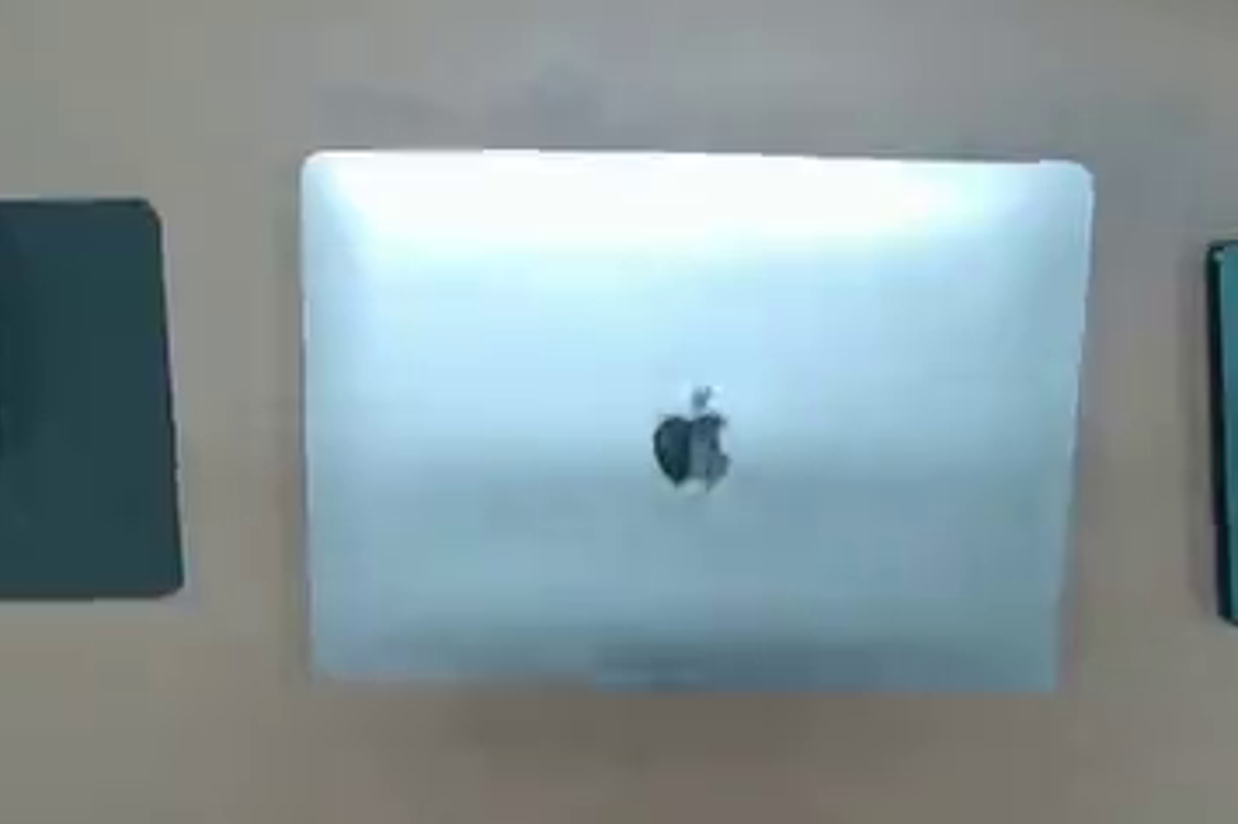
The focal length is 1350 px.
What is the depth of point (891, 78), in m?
0.516
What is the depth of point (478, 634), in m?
0.552
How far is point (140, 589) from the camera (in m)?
0.556
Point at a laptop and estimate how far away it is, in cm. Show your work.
Position in the image: (658, 418)
Edges: (304, 416), (1076, 425)
Size in the image = sqrt((1076 - 304)^2 + (425 - 416)^2) = 772 px
Real size ≈ 30.6 cm
Depth = focal length * real size / size in the image = 1350 * 30.6 / 772 = 53.5 cm
